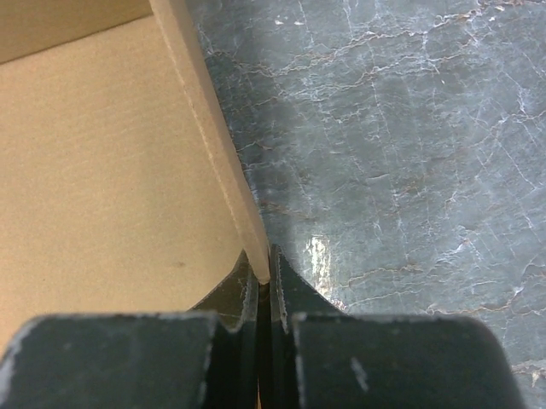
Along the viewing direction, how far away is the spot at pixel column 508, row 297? The depth is 173 mm.
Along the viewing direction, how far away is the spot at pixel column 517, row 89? The depth is 176 mm.
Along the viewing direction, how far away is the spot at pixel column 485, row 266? The depth is 174 mm.
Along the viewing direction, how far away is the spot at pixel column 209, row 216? The depth is 164 mm.
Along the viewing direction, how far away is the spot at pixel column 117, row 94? The depth is 161 mm.
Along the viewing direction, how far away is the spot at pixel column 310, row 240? The depth is 173 mm.
